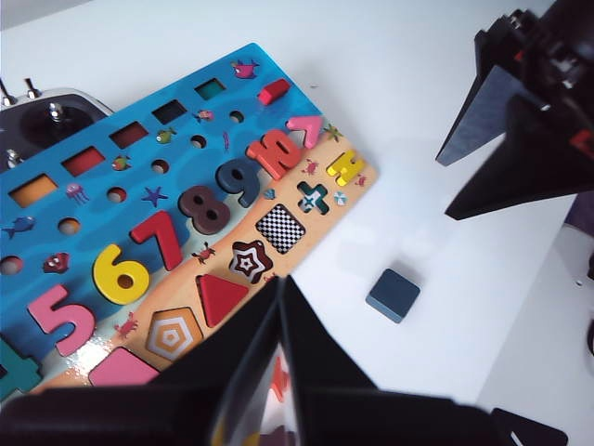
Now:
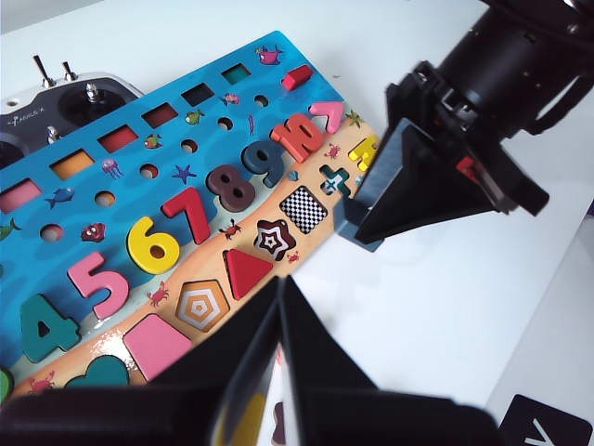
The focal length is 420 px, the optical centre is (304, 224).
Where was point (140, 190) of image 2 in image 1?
[107, 215]
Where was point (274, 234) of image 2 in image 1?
[250, 256]
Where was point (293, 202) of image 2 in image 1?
[270, 221]
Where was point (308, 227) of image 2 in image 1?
[285, 246]
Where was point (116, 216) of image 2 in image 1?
[81, 244]
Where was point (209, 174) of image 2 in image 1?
[181, 195]
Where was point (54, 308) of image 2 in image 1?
[12, 347]
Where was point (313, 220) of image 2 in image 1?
[290, 239]
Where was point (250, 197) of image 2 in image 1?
[224, 218]
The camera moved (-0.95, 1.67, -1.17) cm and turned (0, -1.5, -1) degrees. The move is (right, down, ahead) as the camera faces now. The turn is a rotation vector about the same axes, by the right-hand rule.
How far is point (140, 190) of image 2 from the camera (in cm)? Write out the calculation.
Match in image 1: (107, 215)
Lens distortion: small
Without the rotation = (107, 215) rotated by (0, 1.5, 1) degrees = (120, 212)
Shift in y = 212 - 190 = 22 px
Pixels from centre = 212 - 224 = -12 px
Depth = (focal length · move down - pixels from centre · move ahead) / shift = (420 · 1.67 - (-12) · (-1.17)) / 22 = (701.4 - 14.04) / 22 = 687.36 / 22 = 31.2 cm
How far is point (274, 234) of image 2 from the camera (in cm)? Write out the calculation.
Match in image 1: (250, 256)
Lens distortion: small
Without the rotation = (250, 256) rotated by (0, 1.5, 1) degrees = (261, 255)
Shift in y = 255 - 234 = 21 px
Pixels from centre = 255 - 224 = 31 px
Depth = (focal length · move down - pixels from centre · move ahead) / shift = (420 · 1.67 - 31 · (-1.17)) / 21 = (701.4 - (-36.27)) / 21 = 737.67 / 21 = 35.1 cm
